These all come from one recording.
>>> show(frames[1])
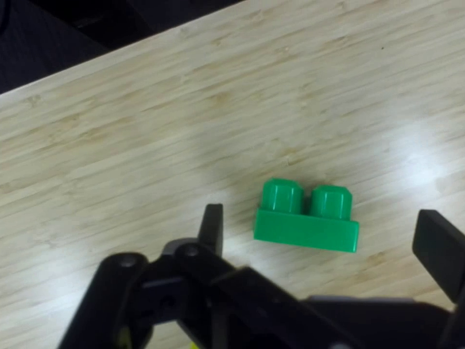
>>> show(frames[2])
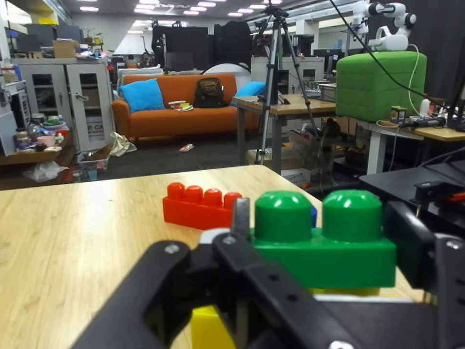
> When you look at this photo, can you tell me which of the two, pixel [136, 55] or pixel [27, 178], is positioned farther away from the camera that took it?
Pixel [136, 55], I'd say.
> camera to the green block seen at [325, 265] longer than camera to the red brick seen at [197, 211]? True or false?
false
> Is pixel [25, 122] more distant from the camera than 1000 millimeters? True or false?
true
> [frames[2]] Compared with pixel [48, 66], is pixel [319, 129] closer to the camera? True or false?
true
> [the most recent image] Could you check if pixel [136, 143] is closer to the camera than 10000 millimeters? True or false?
true
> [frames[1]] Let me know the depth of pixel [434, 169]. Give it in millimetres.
247 millimeters, roughly.
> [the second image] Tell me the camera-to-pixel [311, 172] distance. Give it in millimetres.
3063 millimeters, roughly.
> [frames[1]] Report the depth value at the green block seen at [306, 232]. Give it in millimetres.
226 millimeters.
